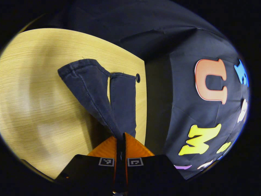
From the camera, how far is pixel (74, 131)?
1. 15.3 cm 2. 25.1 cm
1
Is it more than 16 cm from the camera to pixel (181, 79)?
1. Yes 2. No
1
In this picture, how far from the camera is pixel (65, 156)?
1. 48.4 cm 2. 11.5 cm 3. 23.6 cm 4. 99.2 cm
2
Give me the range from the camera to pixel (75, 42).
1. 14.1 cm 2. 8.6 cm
1
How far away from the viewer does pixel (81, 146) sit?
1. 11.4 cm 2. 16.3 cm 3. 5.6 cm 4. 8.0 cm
2
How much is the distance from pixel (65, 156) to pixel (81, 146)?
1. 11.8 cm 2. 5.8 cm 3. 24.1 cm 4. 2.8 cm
2
